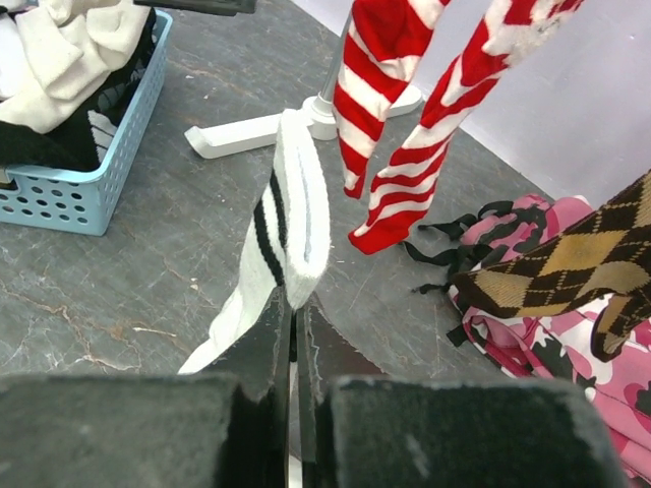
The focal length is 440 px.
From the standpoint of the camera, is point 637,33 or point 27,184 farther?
point 637,33

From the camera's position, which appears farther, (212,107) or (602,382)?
(212,107)

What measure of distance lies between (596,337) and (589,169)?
0.35 m

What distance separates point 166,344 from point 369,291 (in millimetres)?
194

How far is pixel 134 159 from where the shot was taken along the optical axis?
0.45 metres

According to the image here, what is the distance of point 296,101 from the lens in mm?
607

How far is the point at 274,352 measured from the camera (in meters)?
0.09

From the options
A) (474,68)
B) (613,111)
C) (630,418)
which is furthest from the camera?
(613,111)

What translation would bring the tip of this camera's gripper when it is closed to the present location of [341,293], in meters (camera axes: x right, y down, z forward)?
(0.025, 0.030, 0.270)

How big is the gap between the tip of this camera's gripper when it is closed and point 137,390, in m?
0.12

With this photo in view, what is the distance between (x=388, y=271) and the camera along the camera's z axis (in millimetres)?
454

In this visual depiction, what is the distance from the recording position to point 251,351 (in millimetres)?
89

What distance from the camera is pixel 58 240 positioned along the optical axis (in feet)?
1.21

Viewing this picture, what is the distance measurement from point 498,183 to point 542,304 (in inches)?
12.92

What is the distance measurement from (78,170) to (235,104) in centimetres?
27.2

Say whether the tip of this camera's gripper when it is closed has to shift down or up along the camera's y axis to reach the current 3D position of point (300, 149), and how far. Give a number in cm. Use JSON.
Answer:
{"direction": "up", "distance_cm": 4.4}

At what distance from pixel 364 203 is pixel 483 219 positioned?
0.471 ft

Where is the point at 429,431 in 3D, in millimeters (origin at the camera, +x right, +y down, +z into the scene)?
(7, 13, 31)

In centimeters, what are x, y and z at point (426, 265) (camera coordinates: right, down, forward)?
(10.7, 2.3, 47.4)

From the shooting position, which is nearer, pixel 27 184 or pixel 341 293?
pixel 27 184

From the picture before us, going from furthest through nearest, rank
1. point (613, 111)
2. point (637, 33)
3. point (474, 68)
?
point (613, 111), point (637, 33), point (474, 68)

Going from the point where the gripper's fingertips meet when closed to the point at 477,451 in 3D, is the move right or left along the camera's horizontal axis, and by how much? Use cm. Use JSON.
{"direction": "right", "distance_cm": 2.1}

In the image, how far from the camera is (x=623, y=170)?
1.924 ft

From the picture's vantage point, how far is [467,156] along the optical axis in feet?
2.09

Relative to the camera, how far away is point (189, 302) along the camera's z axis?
14.46 inches

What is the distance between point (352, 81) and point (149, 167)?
0.26m

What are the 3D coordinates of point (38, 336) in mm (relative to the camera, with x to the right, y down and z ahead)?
(-214, 69, 313)
